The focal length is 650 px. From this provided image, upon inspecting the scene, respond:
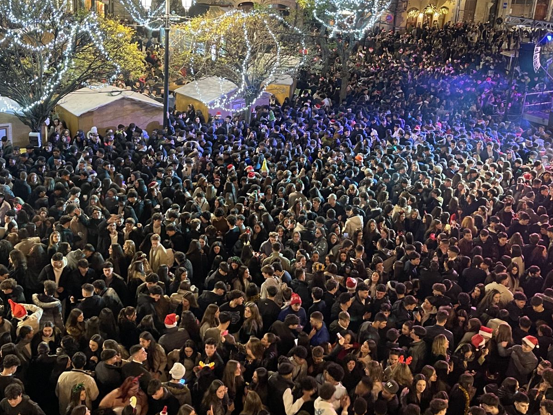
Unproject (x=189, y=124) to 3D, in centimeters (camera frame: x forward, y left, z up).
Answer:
(1659, 223, 215)

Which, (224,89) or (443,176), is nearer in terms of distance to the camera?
(443,176)

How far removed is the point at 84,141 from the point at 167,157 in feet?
7.59

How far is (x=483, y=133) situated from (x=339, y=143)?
4454 millimetres

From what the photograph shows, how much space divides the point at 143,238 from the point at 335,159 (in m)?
5.01

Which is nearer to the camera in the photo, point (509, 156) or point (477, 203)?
point (477, 203)

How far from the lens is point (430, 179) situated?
1283cm

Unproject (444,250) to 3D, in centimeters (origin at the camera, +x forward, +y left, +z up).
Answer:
(980, -252, -63)

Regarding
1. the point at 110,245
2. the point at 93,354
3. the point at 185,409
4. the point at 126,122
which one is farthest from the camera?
the point at 126,122

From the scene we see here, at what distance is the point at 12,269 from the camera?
8939 mm

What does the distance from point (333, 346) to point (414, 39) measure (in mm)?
27609

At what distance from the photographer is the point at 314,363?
7094 mm

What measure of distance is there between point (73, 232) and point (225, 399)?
4522 mm

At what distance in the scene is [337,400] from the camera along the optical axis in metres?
6.30

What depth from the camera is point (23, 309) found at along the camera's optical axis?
763 centimetres

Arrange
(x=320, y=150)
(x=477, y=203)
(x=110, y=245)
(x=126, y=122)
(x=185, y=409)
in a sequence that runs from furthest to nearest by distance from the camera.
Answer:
1. (x=126, y=122)
2. (x=320, y=150)
3. (x=477, y=203)
4. (x=110, y=245)
5. (x=185, y=409)

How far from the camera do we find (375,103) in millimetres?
19937

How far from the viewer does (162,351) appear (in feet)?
22.4

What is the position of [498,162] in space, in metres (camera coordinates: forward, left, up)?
(14.39, -4.92, 1.01)

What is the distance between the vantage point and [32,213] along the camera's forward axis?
10.7 meters

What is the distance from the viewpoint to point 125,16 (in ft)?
124

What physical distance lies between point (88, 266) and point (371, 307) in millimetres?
3735

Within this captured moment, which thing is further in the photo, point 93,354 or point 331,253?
point 331,253
